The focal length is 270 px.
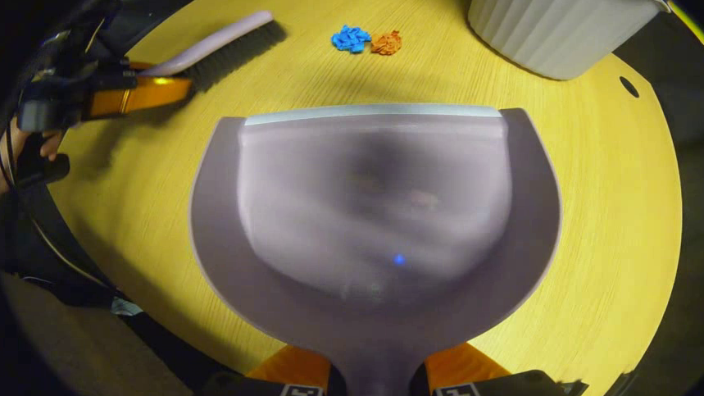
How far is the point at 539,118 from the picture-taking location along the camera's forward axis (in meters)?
0.209

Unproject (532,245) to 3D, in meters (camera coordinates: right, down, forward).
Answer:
(0.089, 0.026, 0.105)

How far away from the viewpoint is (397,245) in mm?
147

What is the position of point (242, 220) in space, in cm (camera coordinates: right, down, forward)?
(-7.1, 1.5, 15.7)

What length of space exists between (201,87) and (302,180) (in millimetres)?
202

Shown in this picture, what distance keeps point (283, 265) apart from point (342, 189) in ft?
0.208

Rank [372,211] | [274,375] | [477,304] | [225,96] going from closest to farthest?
[274,375] < [477,304] < [372,211] < [225,96]

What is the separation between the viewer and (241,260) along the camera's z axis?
0.442 feet

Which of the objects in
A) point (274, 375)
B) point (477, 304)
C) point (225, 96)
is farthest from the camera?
point (225, 96)

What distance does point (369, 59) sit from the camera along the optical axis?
0.246 m

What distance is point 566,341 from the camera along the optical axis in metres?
0.147

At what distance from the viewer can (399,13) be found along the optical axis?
271 mm

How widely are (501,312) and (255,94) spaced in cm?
29.1

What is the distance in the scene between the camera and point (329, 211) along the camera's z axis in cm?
15.8

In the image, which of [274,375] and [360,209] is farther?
[360,209]

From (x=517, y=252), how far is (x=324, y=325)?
0.352ft

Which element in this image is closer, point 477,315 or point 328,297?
point 477,315

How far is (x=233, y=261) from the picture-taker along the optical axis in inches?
5.06

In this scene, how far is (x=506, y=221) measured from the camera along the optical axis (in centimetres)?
13.4

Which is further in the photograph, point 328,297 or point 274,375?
point 328,297

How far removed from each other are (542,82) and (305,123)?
0.919 feet

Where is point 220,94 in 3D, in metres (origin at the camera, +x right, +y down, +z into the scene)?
(-0.152, -0.134, 0.251)

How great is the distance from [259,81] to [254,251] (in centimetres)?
21.1
